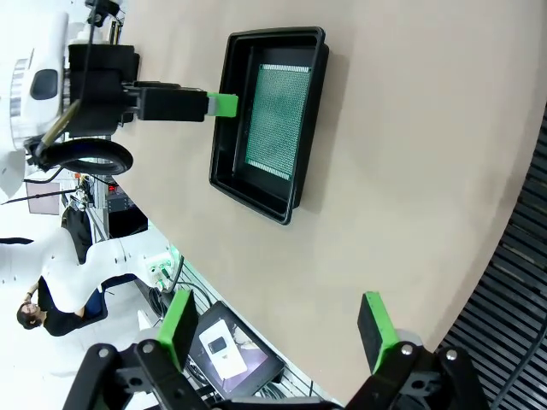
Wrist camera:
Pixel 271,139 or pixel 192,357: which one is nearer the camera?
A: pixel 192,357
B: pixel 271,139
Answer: B
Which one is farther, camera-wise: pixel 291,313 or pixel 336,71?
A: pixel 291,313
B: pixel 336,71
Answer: A
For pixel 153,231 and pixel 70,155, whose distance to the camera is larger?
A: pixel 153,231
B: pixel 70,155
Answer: A
